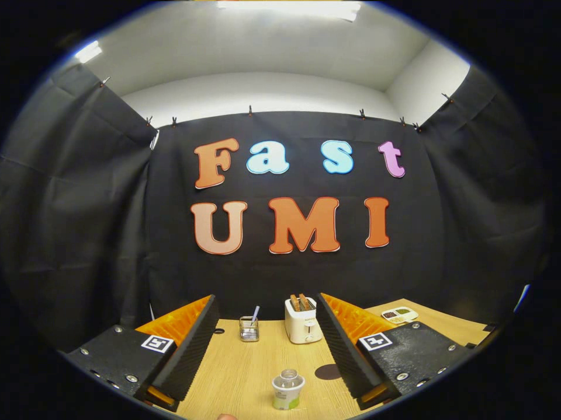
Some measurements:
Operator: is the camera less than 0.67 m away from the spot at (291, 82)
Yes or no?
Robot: no
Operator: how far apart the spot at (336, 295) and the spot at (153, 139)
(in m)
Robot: 1.573 m
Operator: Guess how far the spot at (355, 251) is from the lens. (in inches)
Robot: 35.3 in
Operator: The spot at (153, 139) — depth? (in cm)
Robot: 101.9 cm
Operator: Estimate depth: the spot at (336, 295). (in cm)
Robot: 84.0 cm
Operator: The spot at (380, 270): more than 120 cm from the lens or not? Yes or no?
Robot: no
